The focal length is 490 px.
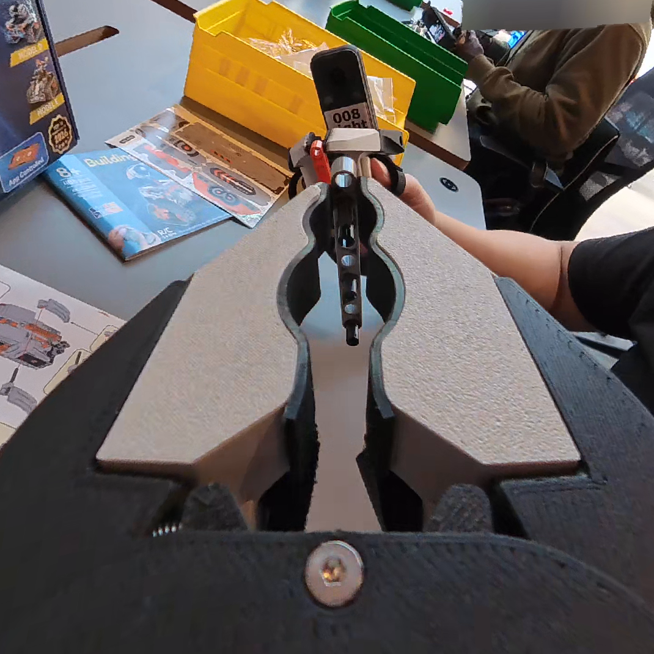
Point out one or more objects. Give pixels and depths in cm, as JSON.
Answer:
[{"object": "sticker sheet", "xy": [206, 158], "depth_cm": 51.8}, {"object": "seated person", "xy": [556, 82], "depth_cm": 99.7}, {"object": "grey table", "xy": [118, 56], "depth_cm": 56.5}, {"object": "yellow bin", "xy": [245, 63], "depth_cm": 52.6}, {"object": "blue booklet", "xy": [137, 202], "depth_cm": 43.2}, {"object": "dark grey perforated beam", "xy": [348, 263], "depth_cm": 13.7}]

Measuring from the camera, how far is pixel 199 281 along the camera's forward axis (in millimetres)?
97

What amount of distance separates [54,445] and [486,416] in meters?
0.06

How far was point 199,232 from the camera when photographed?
0.45m

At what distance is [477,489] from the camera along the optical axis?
0.213 ft

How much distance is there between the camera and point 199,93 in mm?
568

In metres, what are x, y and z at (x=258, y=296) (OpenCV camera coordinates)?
(-0.013, -0.007, 0.093)

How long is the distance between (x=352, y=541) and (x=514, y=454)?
25 mm

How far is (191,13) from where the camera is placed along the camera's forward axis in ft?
2.55

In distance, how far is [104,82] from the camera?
0.52m

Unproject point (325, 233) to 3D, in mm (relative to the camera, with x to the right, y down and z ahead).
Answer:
(0, -26, 125)

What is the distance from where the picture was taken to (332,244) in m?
0.14

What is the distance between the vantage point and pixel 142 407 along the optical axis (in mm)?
77
